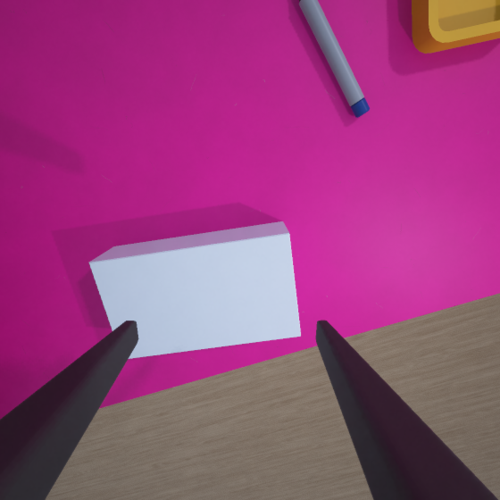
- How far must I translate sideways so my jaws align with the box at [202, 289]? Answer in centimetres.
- Left 3.1 cm.
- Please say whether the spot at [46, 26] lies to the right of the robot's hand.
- Nope.
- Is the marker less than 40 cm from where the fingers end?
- Yep.
